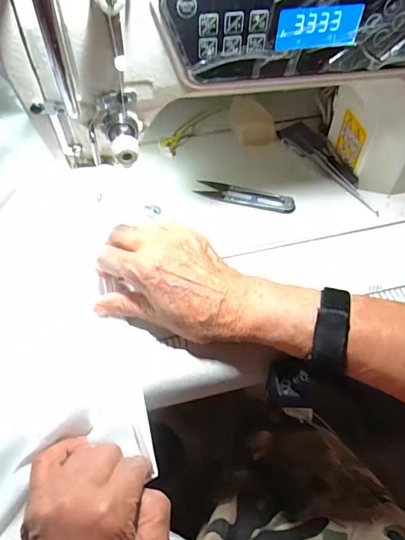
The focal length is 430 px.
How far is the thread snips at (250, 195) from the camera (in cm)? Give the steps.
Opposite edges: (193, 191), (294, 211)
True size ≈ 10.2 cm
Size in the image = √((294 − 193)² + (211 − 191)²) = 103 px
Distance = focal length × true size ÷ size in the image = 430 × 10.2 ÷ 103 = 42.6 cm
